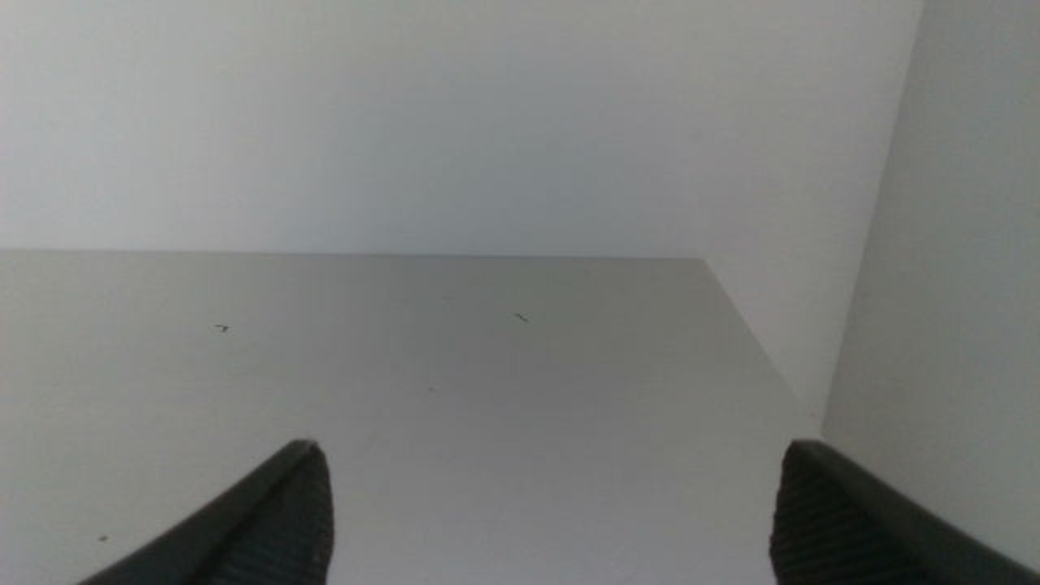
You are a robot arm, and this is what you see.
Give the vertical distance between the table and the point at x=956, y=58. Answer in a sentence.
Measured up from the table, the point at x=956, y=58 is at 0.189 m.

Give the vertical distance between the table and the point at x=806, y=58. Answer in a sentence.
Measured up from the table, the point at x=806, y=58 is at 0.178 m.

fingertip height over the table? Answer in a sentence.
The tool tip's height over the table is 0.177 m.

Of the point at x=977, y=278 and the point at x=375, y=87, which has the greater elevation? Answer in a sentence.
The one that's higher is the point at x=375, y=87.

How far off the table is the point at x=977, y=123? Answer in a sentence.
Relative to the table, the height of the point at x=977, y=123 is 0.150 m.

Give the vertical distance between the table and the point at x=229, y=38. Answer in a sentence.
The point at x=229, y=38 is 0.183 m above the table.

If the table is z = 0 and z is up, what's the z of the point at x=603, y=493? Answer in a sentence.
The point at x=603, y=493 is 0.000 m above the table.

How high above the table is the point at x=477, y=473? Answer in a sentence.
Relative to the table, the height of the point at x=477, y=473 is 0.000 m.

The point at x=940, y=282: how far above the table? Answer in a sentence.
Relative to the table, the height of the point at x=940, y=282 is 0.033 m.

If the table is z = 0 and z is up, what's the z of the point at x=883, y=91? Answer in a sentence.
Measured up from the table, the point at x=883, y=91 is at 0.154 m.

